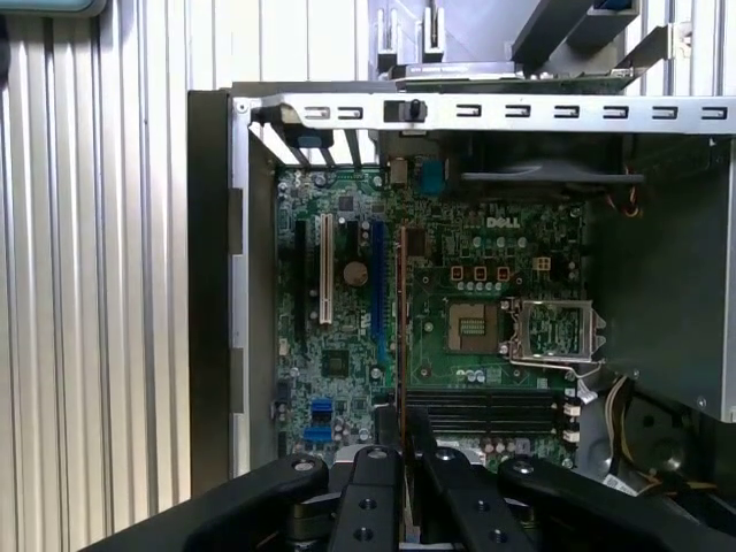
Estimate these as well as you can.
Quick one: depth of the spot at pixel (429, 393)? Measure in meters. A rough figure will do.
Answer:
I'd estimate 0.36 meters.
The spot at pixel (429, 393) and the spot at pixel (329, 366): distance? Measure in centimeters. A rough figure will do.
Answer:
Looks like 8 centimeters.
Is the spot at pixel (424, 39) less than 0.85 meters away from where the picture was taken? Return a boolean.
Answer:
true
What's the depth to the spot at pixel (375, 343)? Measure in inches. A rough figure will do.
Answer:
Depth: 14 inches.
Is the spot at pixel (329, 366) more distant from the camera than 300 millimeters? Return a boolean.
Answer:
true
